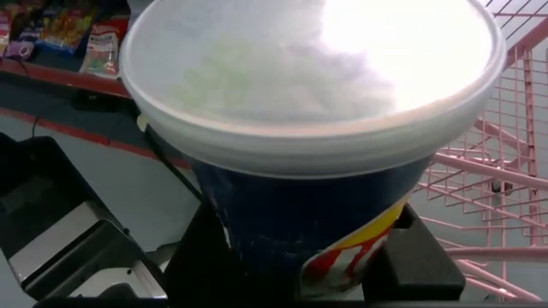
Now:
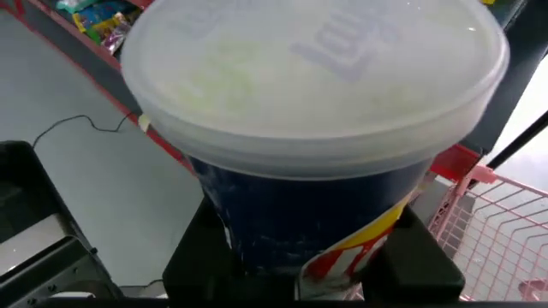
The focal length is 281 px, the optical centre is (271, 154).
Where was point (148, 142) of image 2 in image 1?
[76, 140]
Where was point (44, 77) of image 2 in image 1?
out of view
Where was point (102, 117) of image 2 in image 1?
[18, 135]
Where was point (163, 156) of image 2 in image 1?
[97, 146]
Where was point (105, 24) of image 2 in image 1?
out of view
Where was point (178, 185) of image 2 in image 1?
[121, 167]
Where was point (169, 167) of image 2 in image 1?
[106, 154]
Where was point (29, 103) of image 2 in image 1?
out of view
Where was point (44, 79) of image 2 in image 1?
out of view
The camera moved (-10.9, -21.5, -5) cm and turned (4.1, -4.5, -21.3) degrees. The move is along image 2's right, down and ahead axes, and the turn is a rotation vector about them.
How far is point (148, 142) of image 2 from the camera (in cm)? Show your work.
Same point in image 1: (76, 140)
Lens distortion: small
With the camera's turn undone = (76, 140) rotated by (-4.1, 4.5, 21.3) degrees = (122, 98)
Shift in y = 98 - 142 = -44 px
Pixels from centre = 98 - 154 = -56 px
Depth = (focal length * move down - pixels from centre * move ahead) / shift = (281 * (-21.5) - (-56) * (-5)) / (-44) = (-6041.5 - 280) / (-44) = -6321.5 / (-44) = 143.7 cm
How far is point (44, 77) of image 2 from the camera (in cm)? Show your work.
Same point in image 1: out of view, so can't triangulate
Depth ~ 171.9 cm
